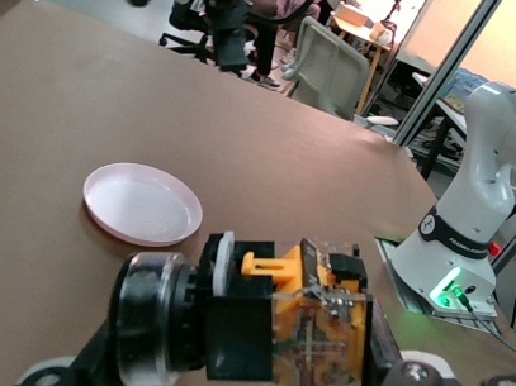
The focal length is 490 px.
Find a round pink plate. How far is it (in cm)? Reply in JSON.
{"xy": [143, 203], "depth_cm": 77.3}
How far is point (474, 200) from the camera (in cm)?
83.5
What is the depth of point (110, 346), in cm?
12.8
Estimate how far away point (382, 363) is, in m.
0.118
